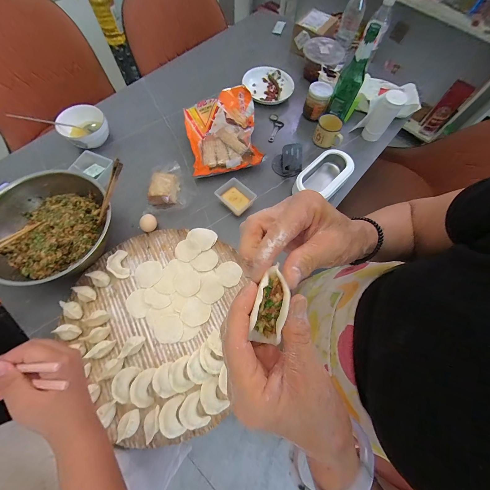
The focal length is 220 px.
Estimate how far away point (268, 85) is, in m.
0.777
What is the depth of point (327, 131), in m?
0.670
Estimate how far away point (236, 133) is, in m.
0.617
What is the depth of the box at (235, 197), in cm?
61.2
